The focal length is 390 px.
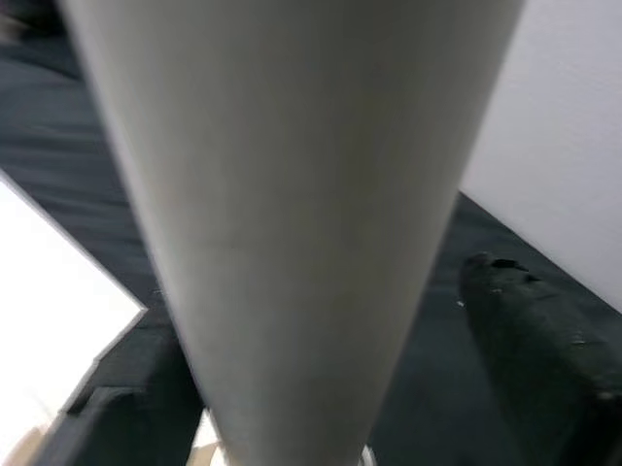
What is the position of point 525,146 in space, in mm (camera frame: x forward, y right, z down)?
(324, 177, -66)

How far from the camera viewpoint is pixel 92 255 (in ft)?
0.907

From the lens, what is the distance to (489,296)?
83 millimetres

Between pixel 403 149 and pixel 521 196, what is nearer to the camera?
pixel 403 149

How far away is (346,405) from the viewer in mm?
67

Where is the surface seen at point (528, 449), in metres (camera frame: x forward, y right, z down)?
(0.068, 0.038, 0.039)

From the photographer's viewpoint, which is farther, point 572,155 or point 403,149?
point 572,155

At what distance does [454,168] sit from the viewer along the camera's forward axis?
5.7cm

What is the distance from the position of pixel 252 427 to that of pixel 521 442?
0.048 meters

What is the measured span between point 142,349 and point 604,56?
1.065 ft

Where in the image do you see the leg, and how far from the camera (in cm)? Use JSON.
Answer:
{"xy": [292, 194], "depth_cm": 4.8}

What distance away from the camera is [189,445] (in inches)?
2.86

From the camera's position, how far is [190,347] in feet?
0.210

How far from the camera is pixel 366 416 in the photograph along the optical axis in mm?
76

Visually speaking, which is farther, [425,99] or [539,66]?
[539,66]

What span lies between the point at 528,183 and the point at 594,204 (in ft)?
0.169

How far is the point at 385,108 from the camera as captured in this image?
0.044 meters

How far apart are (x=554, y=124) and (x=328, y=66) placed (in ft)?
1.057
